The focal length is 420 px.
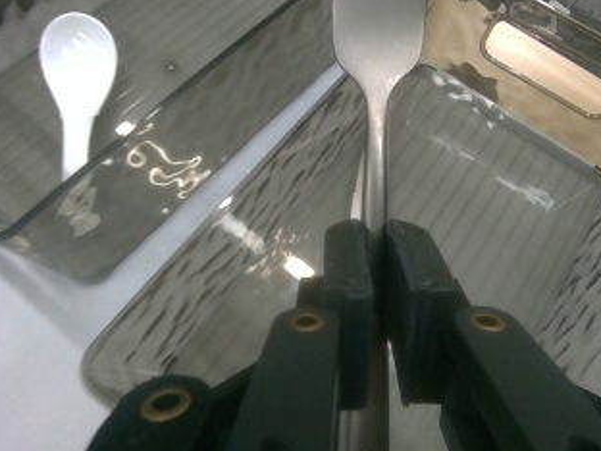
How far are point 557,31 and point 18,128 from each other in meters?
0.311

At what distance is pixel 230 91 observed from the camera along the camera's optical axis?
0.685 feet

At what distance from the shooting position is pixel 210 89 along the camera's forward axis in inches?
7.72

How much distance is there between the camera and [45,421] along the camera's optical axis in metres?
0.205

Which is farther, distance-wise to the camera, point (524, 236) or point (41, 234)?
point (524, 236)

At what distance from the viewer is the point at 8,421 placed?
0.205 m

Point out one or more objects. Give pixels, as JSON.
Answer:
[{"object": "fork", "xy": [372, 53]}]

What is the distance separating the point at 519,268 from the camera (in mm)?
231

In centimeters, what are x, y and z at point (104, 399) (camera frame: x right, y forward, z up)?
(-6.2, 13.9, -5.6)

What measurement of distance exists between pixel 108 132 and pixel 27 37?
0.270 feet

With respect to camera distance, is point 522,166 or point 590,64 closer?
point 590,64

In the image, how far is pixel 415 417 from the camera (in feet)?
0.663

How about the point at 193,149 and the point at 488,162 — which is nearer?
the point at 193,149

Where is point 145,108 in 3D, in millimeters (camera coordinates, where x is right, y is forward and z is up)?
(-95, 267, 72)

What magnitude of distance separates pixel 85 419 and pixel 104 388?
0.277 feet

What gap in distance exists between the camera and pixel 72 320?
22.2 cm

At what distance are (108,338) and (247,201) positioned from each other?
0.070 meters

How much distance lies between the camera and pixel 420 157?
0.840 ft
